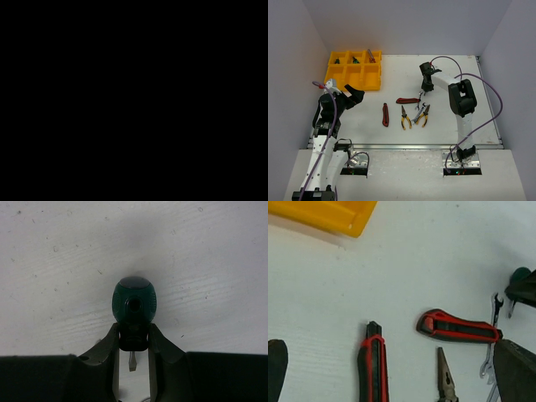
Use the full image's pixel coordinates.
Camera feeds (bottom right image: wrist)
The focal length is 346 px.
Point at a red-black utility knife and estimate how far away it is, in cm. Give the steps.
Location: (371, 394)
Edge pixels: (359, 394), (387, 396)
Span in the image = sqrt((387 - 359)^2 + (396 - 394)^2) = 28 px
Real span ≈ 3.2 cm
Depth = focal length * real span / span in the image = 346 * 3.2 / 28 = 39.5 cm
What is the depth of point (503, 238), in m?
0.606
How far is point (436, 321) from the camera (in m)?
0.449
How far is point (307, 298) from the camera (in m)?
0.372
